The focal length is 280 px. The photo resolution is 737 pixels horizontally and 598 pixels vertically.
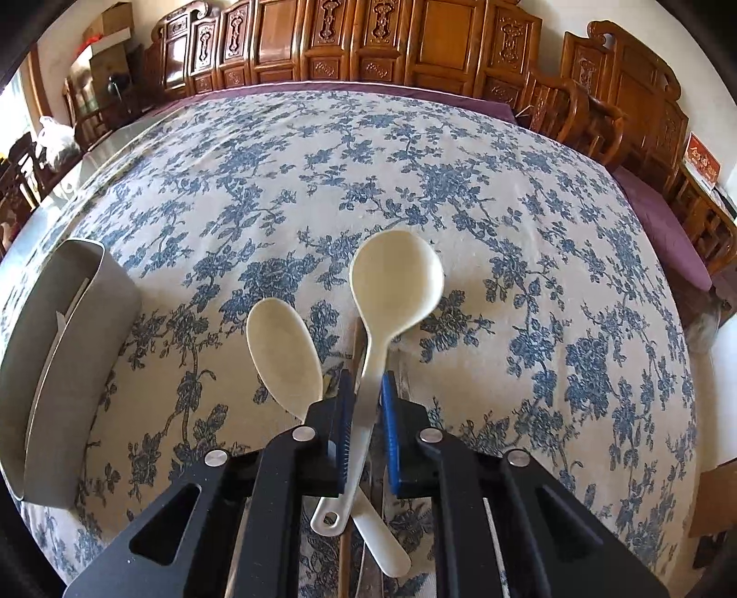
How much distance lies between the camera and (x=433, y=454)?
69mm

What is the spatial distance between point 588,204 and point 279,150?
39.1cm

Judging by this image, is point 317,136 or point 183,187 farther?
point 317,136

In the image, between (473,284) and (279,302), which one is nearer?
(279,302)

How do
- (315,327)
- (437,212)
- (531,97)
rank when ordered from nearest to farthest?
(315,327) → (437,212) → (531,97)

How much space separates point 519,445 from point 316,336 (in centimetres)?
13.4

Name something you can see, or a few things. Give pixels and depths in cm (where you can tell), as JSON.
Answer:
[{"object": "purple cloth", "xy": [659, 221]}, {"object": "round cream spoon", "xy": [396, 276], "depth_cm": 16.4}, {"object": "oval cream spoon", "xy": [283, 350], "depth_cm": 13.7}]

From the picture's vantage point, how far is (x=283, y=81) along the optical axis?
0.904m

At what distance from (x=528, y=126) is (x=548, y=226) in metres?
0.728

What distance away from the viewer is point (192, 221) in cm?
21.7

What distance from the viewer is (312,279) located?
183mm

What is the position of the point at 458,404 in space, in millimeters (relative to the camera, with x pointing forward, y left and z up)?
(142, -50, -51)

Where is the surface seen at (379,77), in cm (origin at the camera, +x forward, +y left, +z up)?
(83.0, -4.8, 91.1)

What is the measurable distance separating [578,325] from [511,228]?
10.2 centimetres

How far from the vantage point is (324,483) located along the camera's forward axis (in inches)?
2.44

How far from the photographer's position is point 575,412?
0.448ft

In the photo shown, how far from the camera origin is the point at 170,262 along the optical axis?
0.191m

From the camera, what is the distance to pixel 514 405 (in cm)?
14.1
